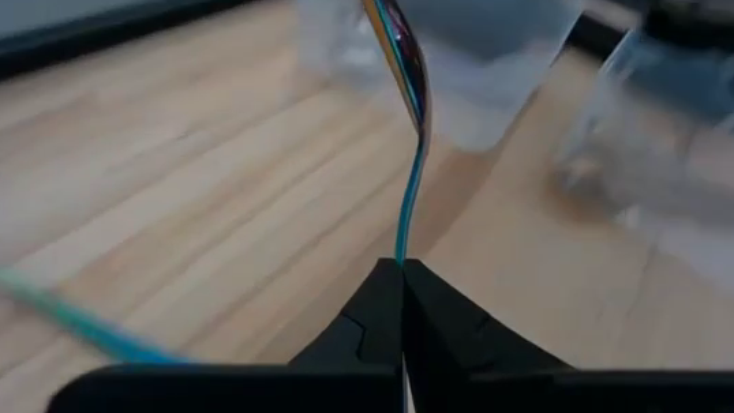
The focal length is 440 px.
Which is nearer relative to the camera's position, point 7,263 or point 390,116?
point 7,263

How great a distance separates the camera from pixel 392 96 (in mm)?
332

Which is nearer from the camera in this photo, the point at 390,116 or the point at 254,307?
the point at 254,307

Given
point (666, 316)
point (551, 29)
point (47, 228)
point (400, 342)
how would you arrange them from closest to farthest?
point (400, 342), point (47, 228), point (666, 316), point (551, 29)

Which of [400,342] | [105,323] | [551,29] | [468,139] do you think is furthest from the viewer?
[551,29]

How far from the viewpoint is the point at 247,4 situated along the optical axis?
0.409 metres

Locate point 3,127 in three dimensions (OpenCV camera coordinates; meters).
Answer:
(-0.211, -0.046, 0.253)

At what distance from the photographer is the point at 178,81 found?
313mm

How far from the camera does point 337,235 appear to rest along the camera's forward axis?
248 millimetres

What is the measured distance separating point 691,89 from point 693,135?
0.177 ft

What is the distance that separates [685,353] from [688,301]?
0.040 m

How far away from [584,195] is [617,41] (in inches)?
10.26

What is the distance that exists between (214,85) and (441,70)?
0.528 ft

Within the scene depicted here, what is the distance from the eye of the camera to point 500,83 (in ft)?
0.928

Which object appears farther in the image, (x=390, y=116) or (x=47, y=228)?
(x=390, y=116)

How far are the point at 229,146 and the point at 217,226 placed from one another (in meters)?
0.065

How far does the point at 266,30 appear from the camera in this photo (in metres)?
0.384

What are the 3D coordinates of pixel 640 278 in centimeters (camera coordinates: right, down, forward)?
(16.8, 4.5, 27.0)

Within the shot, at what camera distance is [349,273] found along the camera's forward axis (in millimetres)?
232

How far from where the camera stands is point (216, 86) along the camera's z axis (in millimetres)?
317

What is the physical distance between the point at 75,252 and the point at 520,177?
0.273 meters

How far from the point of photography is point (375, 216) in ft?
0.863

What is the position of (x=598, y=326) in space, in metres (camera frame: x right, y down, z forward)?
(0.126, 0.066, 0.239)
